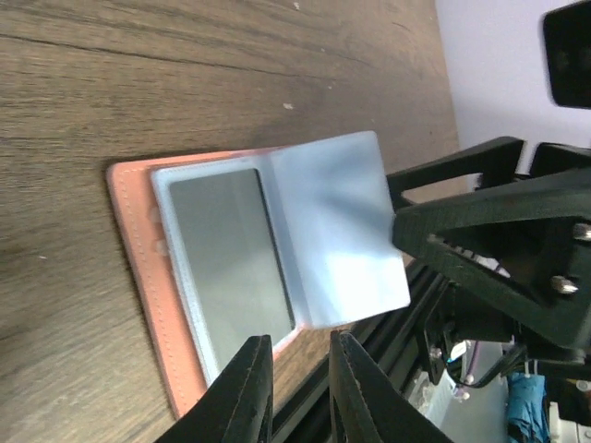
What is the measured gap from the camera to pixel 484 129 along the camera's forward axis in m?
0.625

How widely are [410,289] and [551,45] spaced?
0.260 meters

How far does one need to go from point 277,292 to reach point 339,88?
7.00 inches

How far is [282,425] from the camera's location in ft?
0.627

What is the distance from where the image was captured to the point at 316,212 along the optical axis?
0.188 m

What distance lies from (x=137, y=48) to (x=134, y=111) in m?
0.027

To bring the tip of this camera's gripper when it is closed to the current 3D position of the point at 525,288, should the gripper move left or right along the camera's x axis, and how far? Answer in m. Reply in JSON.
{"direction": "right", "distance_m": 0.089}

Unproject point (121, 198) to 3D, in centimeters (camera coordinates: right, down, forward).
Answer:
(-6.4, -0.9, 13.0)

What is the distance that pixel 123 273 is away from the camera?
0.131m

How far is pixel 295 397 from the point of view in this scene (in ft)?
0.684

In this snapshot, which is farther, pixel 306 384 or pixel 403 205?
pixel 306 384

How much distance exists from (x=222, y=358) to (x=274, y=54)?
0.174 m

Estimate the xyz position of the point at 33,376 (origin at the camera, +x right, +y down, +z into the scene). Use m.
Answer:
(-0.079, 0.045, 0.106)

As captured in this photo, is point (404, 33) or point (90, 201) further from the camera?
point (404, 33)

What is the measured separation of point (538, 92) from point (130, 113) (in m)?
0.643

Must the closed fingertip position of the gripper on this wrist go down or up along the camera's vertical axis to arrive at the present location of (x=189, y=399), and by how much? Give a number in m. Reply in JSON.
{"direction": "down", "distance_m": 0.036}

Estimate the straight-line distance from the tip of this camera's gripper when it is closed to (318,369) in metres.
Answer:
0.143

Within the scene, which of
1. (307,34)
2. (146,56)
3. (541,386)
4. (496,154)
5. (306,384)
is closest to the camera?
(146,56)

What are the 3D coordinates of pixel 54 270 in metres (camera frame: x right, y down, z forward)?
(-0.078, 0.015, 0.114)

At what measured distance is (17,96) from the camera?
4.34 inches

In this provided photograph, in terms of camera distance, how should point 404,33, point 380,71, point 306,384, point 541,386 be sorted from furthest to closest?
point 541,386, point 404,33, point 380,71, point 306,384

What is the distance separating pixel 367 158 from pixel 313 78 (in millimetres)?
101

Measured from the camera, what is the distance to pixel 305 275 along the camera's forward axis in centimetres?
19.3

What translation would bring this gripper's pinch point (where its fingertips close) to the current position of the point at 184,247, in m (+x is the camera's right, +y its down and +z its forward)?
(-0.046, -0.026, 0.047)

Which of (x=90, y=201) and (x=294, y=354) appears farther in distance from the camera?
(x=294, y=354)

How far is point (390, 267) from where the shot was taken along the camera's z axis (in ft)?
0.604

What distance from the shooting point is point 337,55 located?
285 millimetres
